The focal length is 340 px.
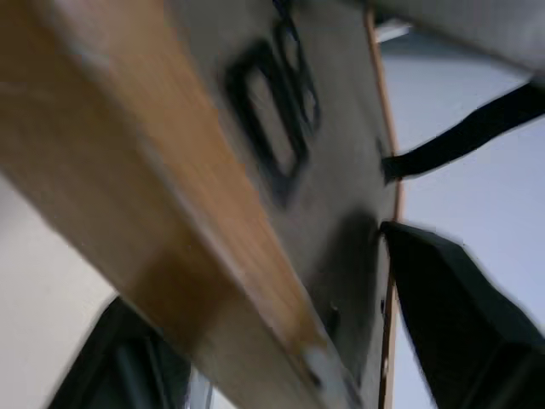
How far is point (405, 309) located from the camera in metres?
0.083

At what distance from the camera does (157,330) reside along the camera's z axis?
6.3 cm

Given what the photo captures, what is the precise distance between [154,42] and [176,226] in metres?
0.025

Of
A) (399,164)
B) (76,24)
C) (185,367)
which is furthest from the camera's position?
(399,164)

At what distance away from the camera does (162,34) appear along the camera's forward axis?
0.043m

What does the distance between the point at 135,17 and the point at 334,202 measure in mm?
61

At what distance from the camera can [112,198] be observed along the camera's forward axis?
0.158ft

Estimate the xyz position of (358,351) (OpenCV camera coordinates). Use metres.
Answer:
(0.022, 0.037, 0.083)

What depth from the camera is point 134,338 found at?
0.207 feet

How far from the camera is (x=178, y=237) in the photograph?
49 millimetres

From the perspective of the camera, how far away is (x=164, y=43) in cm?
4.4

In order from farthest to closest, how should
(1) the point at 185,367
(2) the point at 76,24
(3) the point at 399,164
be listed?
(3) the point at 399,164 > (1) the point at 185,367 > (2) the point at 76,24

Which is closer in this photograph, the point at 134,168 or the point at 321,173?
the point at 134,168

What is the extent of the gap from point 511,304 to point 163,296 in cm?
6.5

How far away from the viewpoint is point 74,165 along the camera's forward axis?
4.6cm

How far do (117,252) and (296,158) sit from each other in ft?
0.136

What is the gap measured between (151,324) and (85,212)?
25 millimetres

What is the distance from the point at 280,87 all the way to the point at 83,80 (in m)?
0.045

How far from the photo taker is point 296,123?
0.254 ft

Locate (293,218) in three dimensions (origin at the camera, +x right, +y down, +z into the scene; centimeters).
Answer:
(0.5, 0.3, 6.9)

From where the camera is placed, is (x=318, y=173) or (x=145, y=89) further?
(x=318, y=173)

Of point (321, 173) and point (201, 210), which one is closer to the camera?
point (201, 210)

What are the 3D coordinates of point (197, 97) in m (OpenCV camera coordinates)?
(-0.010, -0.015, 0.048)
